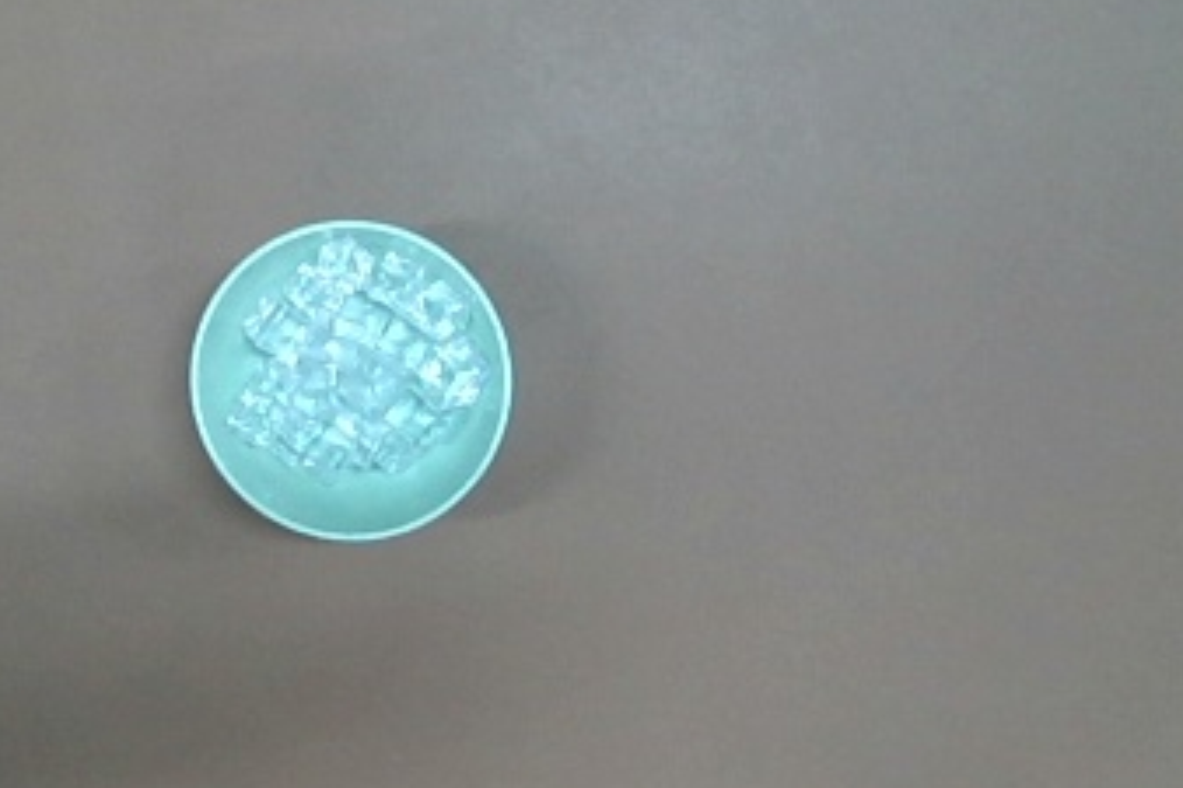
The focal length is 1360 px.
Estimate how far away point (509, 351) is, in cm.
61.8
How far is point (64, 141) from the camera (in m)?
0.603
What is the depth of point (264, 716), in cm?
64.5
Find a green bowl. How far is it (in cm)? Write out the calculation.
Pixel: (222, 429)
Edge pixels: (190, 381), (516, 381)
Span in pixels = 516 - 190 = 326 px
Actual span: about 13.9 cm
Depth = focal length * actual span / span in pixels = 1360 * 13.9 / 326 = 58.0 cm
